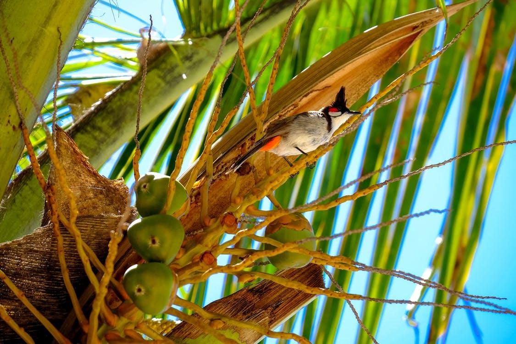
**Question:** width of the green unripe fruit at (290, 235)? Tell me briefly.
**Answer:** The green unripe fruit at (290, 235): about 6.7 cm.

